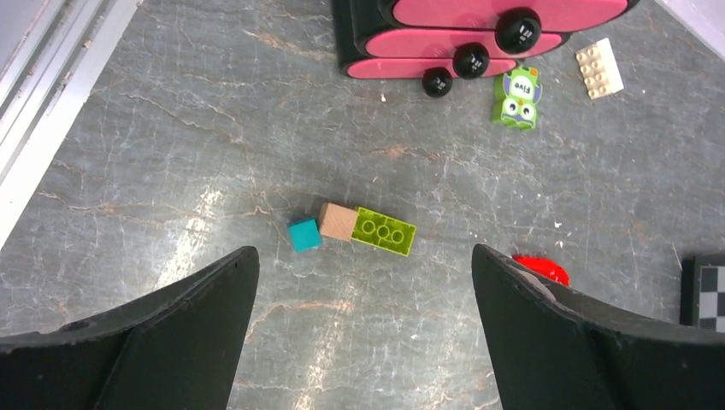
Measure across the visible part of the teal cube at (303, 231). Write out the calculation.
True span ≈ 2.7 cm
Opposite edges: (300, 221), (309, 249)
Apparent span = √((309 - 300)² + (249 - 221)²) = 29 px
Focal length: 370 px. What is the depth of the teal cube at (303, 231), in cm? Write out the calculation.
Depth = focal length × true span / apparent span = 370 × 2.7 / 29 = 34.4 cm
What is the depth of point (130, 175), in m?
0.318
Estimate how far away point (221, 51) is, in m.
0.339
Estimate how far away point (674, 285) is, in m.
0.522
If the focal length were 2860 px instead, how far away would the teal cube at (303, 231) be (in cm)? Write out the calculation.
Depth = focal length × true span / apparent span = 2860 × 2.7 / 29 = 266.3 cm
